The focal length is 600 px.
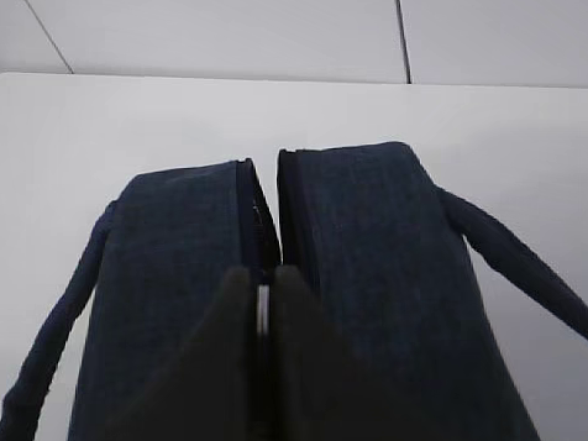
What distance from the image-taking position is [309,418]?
0.072 m

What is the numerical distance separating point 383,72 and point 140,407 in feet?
1.629

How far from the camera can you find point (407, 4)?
0.469m

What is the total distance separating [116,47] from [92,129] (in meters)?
0.100

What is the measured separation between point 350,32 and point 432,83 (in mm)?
84

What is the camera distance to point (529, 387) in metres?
0.338

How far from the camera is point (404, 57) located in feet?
1.684

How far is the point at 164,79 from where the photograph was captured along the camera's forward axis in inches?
25.24

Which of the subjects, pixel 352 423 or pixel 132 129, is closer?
pixel 352 423

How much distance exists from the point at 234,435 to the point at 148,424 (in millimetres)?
10

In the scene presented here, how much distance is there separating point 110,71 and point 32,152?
5.40 inches

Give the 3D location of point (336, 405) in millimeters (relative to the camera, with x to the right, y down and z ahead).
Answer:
(5, 22, 75)

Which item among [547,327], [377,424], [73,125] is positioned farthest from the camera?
[73,125]

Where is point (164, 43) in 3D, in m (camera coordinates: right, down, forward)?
(-0.134, -0.183, 0.615)

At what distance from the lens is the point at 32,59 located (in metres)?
0.732

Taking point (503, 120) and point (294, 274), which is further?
point (503, 120)

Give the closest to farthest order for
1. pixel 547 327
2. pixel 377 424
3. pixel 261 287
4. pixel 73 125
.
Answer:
1. pixel 377 424
2. pixel 261 287
3. pixel 547 327
4. pixel 73 125

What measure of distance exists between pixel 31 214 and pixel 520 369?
0.430 metres

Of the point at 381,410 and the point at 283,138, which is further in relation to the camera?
the point at 283,138

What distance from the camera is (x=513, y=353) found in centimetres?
35.1

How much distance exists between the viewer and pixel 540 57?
18.28 inches

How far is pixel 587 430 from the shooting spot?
1.041 feet

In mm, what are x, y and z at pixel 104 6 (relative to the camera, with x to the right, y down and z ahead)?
(-195, -219, 605)
